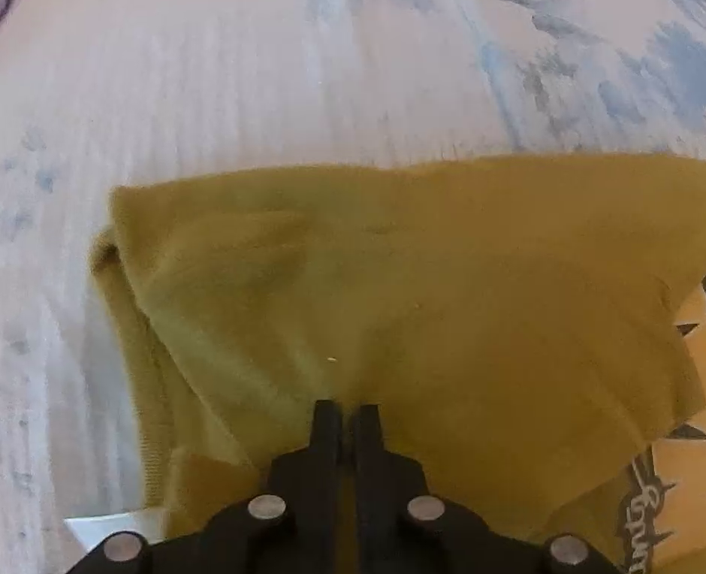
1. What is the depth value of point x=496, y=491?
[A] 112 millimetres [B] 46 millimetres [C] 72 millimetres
[A] 112 millimetres
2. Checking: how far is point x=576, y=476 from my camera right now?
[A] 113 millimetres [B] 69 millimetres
[A] 113 millimetres
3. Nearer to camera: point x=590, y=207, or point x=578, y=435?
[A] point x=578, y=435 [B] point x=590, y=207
[A] point x=578, y=435
